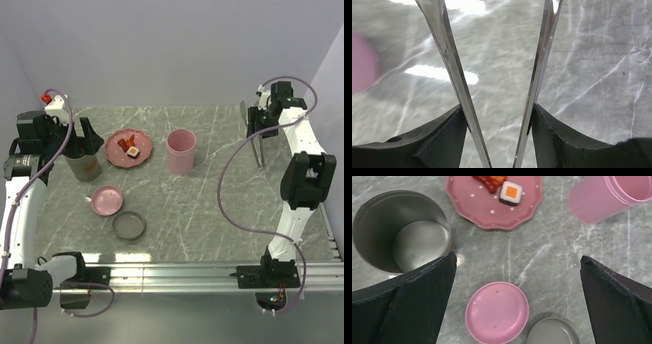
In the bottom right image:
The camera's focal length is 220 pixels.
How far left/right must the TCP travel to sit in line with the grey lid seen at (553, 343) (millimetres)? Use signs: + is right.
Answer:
59
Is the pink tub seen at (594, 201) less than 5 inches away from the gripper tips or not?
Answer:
No.
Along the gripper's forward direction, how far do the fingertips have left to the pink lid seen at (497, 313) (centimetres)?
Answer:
6.0
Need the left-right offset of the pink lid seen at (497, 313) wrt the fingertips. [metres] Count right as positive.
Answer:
-0.049
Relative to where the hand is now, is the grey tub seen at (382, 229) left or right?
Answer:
left
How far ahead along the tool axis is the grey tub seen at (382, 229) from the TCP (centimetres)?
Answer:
12.4
